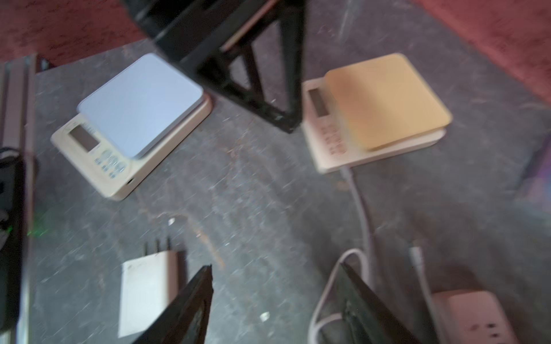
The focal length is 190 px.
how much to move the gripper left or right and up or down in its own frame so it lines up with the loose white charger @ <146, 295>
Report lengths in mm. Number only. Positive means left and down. +119, +93
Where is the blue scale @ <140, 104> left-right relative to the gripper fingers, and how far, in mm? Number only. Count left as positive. +179
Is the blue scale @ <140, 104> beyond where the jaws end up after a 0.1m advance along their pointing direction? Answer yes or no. Yes.
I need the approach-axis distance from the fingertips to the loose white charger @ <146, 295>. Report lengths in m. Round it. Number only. 0.05
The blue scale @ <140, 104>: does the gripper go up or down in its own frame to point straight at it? up
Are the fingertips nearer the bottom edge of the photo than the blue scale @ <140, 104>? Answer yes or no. Yes.
